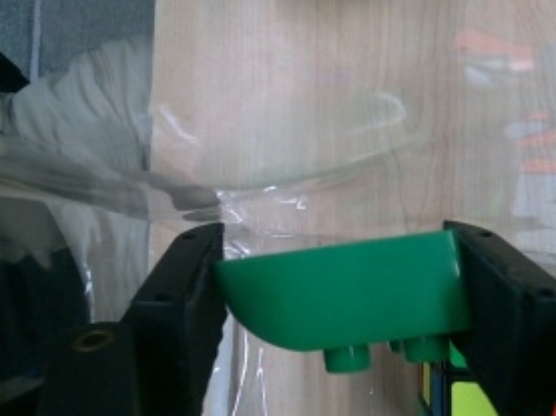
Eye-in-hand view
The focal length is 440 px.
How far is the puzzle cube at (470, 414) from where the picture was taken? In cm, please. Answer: 12.9 cm
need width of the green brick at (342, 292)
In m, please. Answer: 0.025 m
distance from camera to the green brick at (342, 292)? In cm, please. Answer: 8.4 cm
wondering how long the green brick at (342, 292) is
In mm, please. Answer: 44 mm
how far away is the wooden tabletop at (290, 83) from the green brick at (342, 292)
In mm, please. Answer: 149 mm
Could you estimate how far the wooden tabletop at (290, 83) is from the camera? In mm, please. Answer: 208 mm
